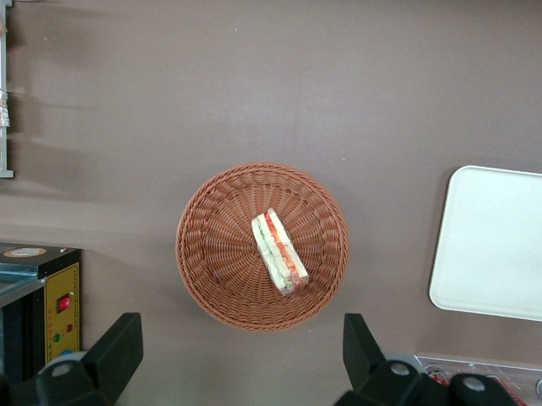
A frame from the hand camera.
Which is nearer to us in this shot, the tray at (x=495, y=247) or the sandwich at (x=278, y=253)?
the sandwich
